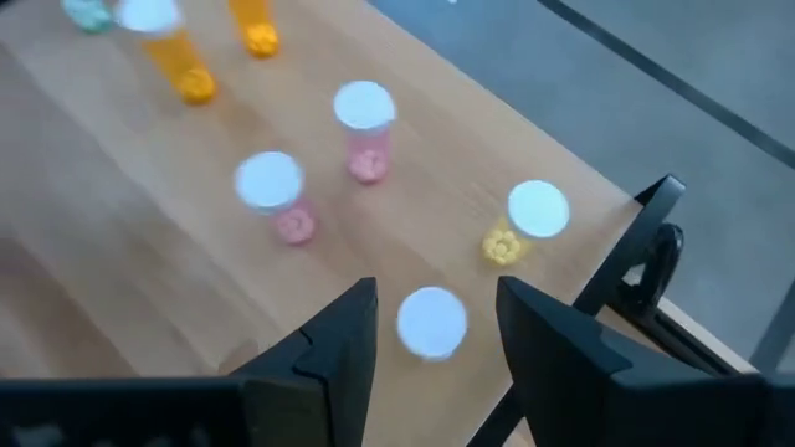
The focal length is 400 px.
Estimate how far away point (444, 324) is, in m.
0.154
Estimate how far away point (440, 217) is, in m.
0.235
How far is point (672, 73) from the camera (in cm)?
156.8
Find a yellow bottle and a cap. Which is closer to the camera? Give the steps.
Yellow bottle: pixel (150, 26), depth: about 19.4 cm
Cap: pixel (431, 314), depth: about 15.6 cm
Compare the depths: 15.6 < 19.4
Closer: cap
